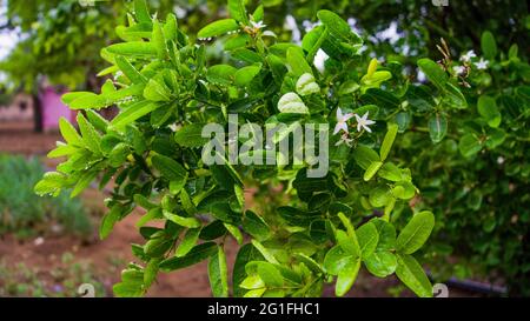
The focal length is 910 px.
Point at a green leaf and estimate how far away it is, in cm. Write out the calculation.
Position in the image: (190, 256)
Edges: (160, 268), (217, 246)
Size in pixels = √((217 - 160)² + (268 - 246)²) = 61 px
Real size ≈ 4.5 cm
Depth = focal length × real size / size in pixels = 910 × 4.5 / 61 = 67.1 cm
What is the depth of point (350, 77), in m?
0.674
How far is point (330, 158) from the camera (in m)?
0.668
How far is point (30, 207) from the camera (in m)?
0.991
